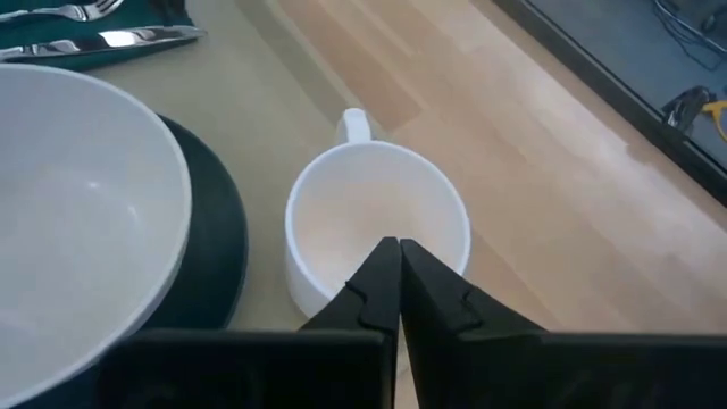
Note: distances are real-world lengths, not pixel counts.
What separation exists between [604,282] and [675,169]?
0.591ft

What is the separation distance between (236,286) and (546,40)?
41.1cm

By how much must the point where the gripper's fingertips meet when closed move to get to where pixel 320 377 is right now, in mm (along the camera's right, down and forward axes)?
(-15, -2, -74)

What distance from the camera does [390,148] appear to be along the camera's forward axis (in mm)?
207

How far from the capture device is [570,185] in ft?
1.112

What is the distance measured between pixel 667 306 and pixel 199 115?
0.409m

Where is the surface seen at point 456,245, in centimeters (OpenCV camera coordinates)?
(4.9, 2.2, 19.5)

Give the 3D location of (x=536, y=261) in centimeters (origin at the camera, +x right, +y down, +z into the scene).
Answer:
(13.8, 4.6, 29.4)

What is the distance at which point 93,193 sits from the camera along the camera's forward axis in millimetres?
225

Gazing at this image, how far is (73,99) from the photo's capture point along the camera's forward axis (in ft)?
0.648

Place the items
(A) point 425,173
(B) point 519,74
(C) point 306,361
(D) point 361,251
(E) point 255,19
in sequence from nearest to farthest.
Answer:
(C) point 306,361, (A) point 425,173, (D) point 361,251, (E) point 255,19, (B) point 519,74

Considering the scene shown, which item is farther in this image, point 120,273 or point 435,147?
point 435,147

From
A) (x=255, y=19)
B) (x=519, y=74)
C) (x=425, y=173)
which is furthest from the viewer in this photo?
(x=519, y=74)

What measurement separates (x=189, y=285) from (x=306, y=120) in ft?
0.508

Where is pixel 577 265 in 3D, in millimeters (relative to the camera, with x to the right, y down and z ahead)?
(175, 50, 301)

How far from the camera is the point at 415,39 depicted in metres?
0.383

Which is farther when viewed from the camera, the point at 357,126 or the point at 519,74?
the point at 519,74

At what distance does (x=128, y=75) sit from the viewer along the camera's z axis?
28.7 cm

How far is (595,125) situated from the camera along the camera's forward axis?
385 mm

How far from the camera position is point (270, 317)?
22.9cm

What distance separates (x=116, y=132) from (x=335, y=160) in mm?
127

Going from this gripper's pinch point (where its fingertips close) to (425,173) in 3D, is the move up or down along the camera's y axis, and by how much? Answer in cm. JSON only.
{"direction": "up", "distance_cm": 3.6}

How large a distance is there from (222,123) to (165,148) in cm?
9.2

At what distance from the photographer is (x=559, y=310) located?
10.97 inches

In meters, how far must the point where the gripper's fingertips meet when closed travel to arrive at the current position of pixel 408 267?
0.018

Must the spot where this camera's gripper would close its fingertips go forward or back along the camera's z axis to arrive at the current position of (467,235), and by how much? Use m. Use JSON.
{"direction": "forward", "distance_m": 0.083}

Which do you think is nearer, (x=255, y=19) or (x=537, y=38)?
(x=255, y=19)
